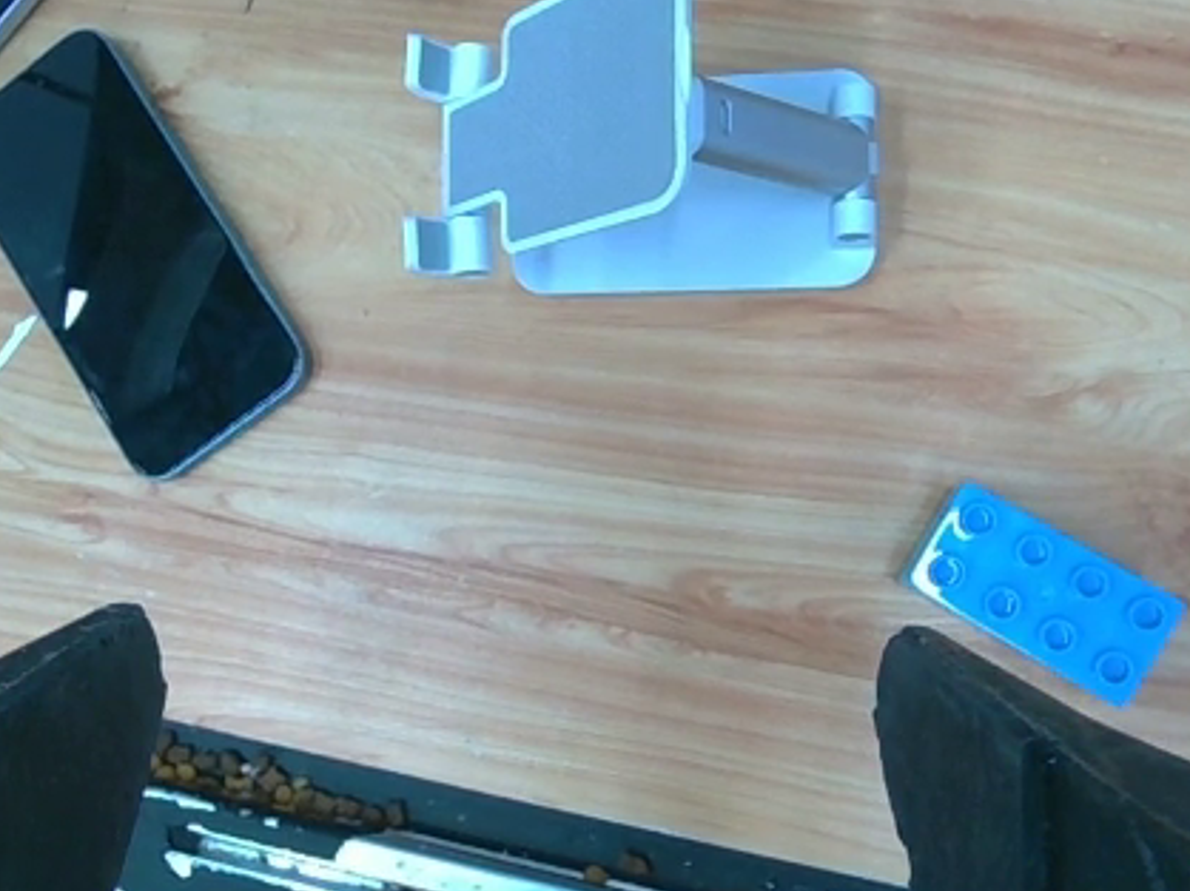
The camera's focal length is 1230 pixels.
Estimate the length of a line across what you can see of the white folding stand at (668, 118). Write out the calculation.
Real span: about 12.2 cm
Opposite edges: (445, 118), (875, 118)
Apparent span = 875 - 445 = 430 px
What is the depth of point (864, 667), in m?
0.362
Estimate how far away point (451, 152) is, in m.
0.347
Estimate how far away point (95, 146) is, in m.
0.407
